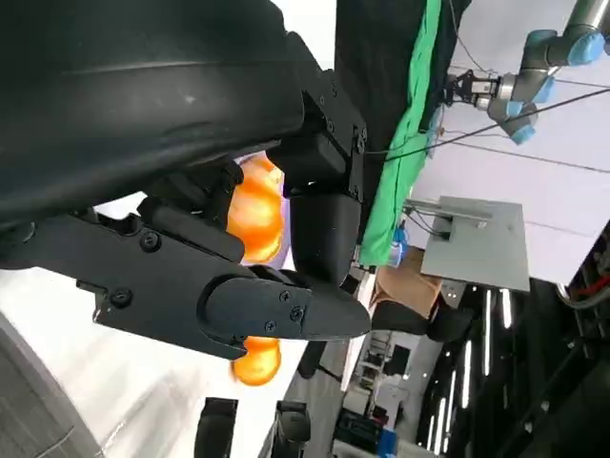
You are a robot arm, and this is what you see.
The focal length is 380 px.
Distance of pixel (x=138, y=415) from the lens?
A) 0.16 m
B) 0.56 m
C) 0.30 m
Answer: C) 0.30 m
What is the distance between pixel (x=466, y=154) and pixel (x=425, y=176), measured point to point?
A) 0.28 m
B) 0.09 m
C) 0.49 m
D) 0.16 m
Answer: A) 0.28 m
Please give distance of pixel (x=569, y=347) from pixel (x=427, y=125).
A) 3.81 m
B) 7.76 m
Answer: A) 3.81 m
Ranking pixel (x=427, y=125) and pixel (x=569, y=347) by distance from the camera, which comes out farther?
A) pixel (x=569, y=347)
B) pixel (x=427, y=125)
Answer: A) pixel (x=569, y=347)
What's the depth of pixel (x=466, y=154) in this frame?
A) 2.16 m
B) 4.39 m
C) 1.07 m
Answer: A) 2.16 m
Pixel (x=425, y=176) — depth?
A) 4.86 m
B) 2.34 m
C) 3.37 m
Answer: B) 2.34 m
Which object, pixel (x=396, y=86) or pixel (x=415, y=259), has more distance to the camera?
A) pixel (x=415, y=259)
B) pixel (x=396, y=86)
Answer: A) pixel (x=415, y=259)
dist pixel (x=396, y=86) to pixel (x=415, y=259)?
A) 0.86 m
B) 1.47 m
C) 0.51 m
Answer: A) 0.86 m
